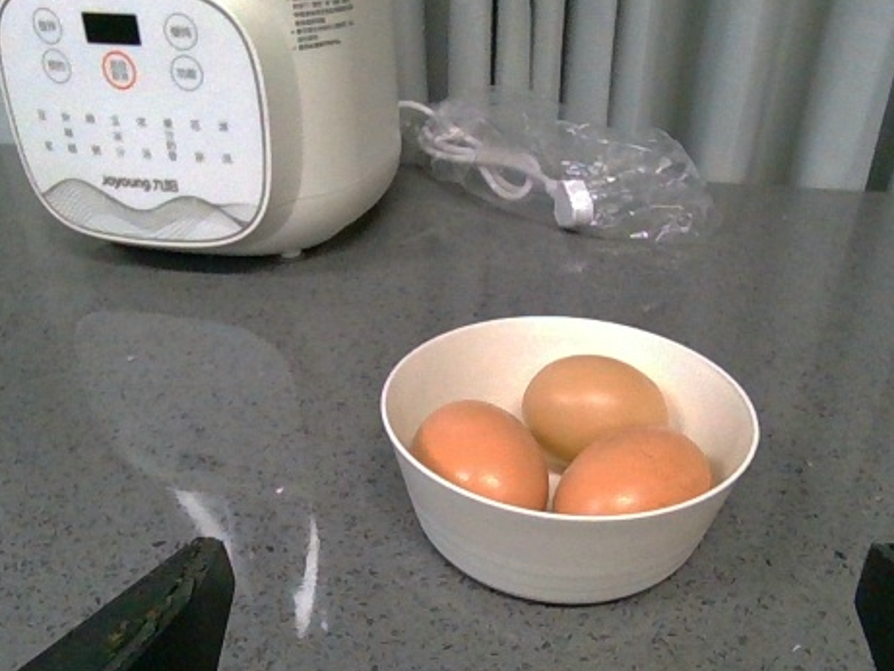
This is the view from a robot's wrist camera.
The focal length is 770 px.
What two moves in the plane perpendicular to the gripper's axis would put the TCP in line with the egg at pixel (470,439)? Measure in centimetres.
0.8 to the left; 6.4 down
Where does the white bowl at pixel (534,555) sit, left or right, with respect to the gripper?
right
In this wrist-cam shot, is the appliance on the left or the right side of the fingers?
left
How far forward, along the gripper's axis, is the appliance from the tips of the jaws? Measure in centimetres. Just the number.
33.2
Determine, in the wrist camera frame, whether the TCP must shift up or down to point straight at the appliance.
up
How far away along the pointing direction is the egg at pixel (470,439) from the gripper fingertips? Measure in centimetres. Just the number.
12.4
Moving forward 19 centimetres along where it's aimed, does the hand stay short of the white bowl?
nope
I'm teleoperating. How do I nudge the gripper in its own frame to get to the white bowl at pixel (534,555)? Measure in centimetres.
1.0 to the right; 8.0 down; 9.0 forward
